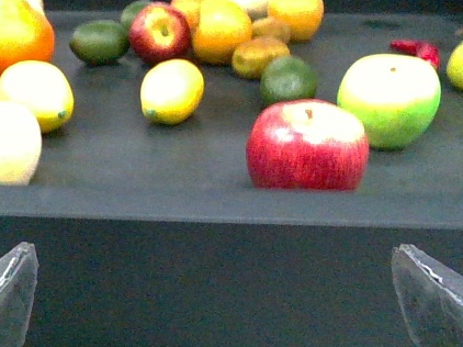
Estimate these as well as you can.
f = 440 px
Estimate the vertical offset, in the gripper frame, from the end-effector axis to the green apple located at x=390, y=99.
Down by 6.5 centimetres.
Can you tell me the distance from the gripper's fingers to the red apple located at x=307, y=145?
19.3 centimetres.
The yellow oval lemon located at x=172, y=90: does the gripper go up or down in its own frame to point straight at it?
Down.
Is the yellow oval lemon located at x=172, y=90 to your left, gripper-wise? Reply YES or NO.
YES.
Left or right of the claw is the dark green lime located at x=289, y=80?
Right.
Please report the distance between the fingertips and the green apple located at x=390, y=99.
31.8 centimetres.
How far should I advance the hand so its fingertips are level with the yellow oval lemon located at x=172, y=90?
32.9 centimetres.
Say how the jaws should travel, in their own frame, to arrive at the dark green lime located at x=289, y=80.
Right by 10.9 centimetres / down by 8.4 centimetres / forward by 36.0 centimetres.
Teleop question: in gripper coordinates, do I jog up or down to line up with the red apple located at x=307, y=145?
Down.
